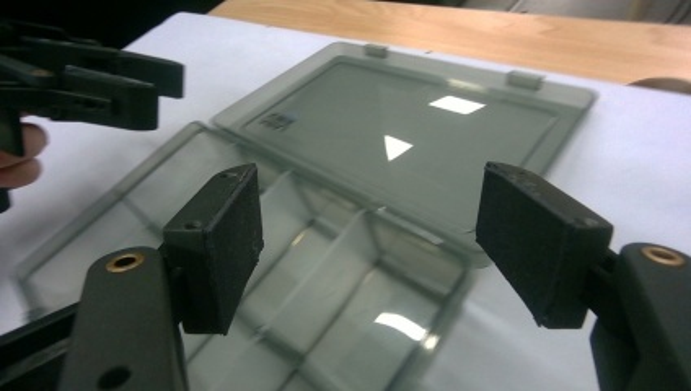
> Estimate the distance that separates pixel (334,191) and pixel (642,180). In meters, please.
0.152 m
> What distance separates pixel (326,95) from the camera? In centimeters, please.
28.2 cm
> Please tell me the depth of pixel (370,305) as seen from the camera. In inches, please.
6.6 in
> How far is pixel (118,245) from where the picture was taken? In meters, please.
0.223 m
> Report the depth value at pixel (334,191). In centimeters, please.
19.8 cm
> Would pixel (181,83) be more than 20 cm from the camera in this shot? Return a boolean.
true
